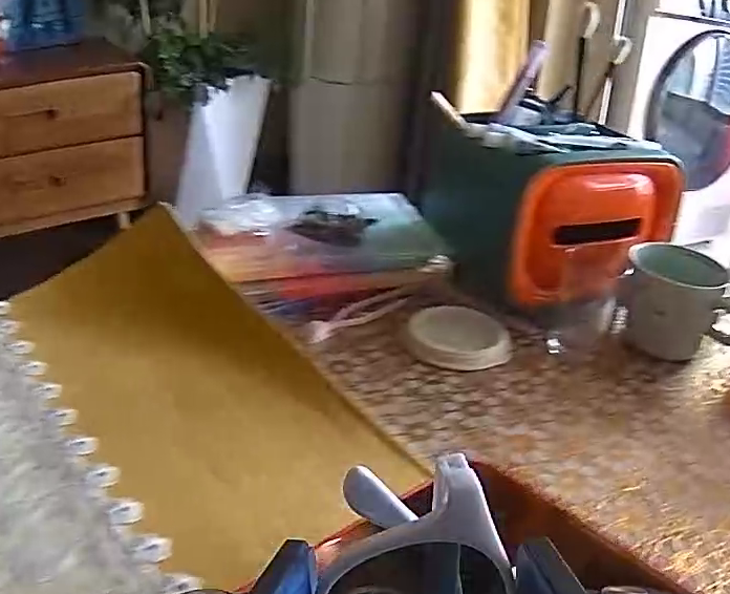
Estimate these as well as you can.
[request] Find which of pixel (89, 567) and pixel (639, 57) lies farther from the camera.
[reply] pixel (639, 57)
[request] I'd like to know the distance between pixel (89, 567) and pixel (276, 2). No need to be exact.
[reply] 1.7 m
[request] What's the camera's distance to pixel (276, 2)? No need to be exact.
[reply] 1.8 m
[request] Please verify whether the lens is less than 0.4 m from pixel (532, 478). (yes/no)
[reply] no
